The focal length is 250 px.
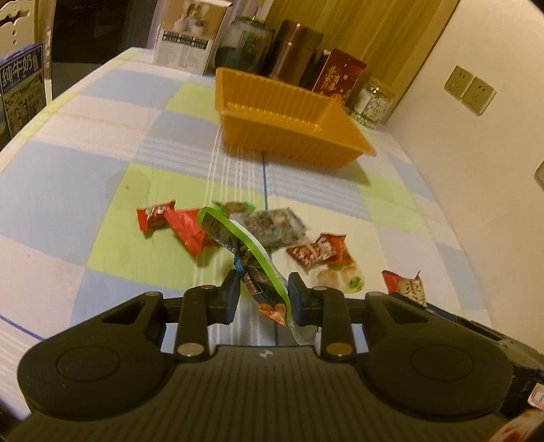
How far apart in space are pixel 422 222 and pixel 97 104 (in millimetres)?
644

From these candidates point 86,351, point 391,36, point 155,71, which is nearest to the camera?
point 86,351

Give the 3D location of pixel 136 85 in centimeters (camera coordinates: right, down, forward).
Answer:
(-25.4, -25.5, 40.5)

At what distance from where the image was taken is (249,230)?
0.25 meters

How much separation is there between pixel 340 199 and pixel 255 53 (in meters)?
0.41

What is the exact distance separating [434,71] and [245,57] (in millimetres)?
584

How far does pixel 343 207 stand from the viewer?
0.37m

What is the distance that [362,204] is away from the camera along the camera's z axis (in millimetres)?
399

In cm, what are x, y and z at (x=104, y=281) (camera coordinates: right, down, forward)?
(-13.8, 5.7, 18.1)

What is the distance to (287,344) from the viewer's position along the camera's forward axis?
0.21 metres

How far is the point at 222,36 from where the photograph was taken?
1.630ft

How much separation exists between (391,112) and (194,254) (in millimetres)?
844

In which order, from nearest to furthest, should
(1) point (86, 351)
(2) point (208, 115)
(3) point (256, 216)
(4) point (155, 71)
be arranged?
(1) point (86, 351), (3) point (256, 216), (2) point (208, 115), (4) point (155, 71)

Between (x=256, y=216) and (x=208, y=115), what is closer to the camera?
(x=256, y=216)

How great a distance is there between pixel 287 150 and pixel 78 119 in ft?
1.11

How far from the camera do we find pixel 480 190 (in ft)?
1.40

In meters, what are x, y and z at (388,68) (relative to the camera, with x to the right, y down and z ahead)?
(0.392, -0.466, 0.638)

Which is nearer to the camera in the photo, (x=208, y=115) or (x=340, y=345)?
(x=340, y=345)

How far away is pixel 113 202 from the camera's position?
0.23 meters

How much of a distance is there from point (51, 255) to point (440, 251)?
0.59 meters

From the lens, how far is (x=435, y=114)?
1.892 feet

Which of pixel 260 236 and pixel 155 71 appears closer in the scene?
pixel 260 236

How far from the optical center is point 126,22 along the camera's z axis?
0.53 metres
